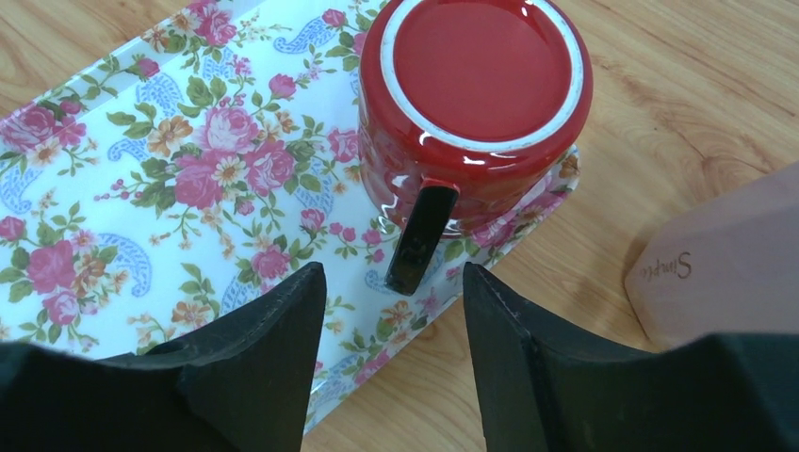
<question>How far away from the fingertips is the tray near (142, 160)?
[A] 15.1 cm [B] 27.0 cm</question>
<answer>[A]</answer>
